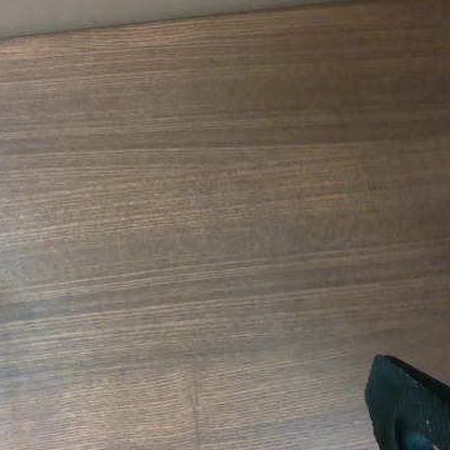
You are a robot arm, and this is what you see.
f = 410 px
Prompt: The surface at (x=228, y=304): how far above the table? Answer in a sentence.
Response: Its height is 0cm.

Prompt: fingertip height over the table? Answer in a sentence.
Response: The drop is 21cm.

